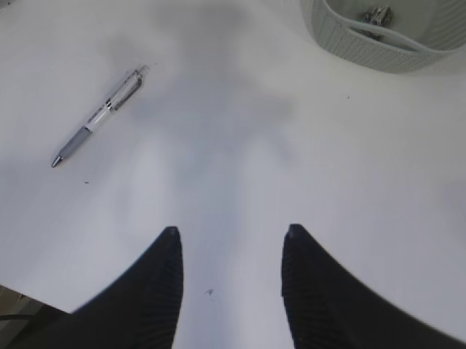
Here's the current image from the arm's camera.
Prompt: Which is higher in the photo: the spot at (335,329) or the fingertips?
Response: the fingertips

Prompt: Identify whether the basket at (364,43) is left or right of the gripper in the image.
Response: right

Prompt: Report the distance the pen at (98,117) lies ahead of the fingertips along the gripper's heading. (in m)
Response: 0.28 metres

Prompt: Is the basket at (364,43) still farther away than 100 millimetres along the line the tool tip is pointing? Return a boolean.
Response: true

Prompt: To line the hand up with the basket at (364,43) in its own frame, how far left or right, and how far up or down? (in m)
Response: right 0.13 metres / up 0.03 metres

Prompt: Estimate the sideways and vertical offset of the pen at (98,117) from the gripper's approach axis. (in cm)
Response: left 14 centimetres / down 5 centimetres

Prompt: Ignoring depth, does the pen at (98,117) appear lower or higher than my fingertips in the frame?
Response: higher

